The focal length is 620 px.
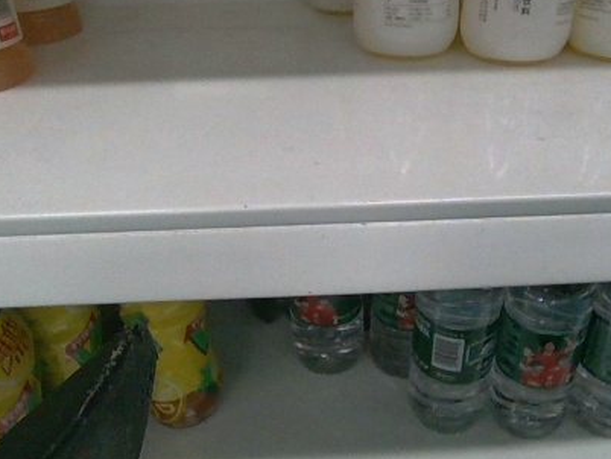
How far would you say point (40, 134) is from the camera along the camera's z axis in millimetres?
298

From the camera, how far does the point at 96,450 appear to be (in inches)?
3.20

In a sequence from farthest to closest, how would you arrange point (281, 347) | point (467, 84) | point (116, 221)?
1. point (281, 347)
2. point (467, 84)
3. point (116, 221)

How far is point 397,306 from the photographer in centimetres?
49.7

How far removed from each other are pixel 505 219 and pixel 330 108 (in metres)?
0.117

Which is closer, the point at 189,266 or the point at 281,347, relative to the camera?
the point at 189,266

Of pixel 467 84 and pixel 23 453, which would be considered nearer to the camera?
pixel 23 453

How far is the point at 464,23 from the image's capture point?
0.355 metres

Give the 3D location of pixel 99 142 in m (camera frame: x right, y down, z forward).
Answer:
(-0.095, -0.041, 0.290)

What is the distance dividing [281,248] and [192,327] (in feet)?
0.809

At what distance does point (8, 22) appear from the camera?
34.2 cm

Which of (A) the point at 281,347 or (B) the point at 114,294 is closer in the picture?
(B) the point at 114,294

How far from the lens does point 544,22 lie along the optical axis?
32.9cm

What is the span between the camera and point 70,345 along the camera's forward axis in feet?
1.457

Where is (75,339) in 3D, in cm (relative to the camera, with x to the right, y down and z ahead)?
(-16.2, 7.8, 44.5)

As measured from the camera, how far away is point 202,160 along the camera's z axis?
0.879ft

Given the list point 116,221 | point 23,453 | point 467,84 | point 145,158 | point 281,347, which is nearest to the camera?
point 23,453

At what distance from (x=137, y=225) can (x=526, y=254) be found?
0.491ft

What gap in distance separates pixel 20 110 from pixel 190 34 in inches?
5.87

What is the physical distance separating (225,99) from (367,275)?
0.459 ft

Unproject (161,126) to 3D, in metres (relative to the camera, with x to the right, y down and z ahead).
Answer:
(-0.069, -0.050, 0.301)

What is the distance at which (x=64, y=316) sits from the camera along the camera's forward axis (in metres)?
0.430

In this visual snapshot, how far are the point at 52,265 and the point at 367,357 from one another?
1.225ft
